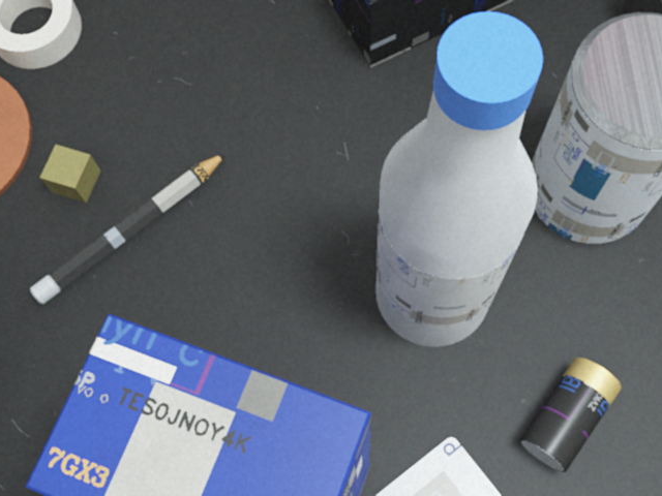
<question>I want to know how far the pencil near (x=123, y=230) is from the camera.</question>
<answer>Approximately 19.0in.</answer>
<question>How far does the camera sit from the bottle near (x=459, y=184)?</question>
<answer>Approximately 12.0in.</answer>
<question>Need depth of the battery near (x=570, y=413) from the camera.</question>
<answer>Approximately 16.8in.</answer>
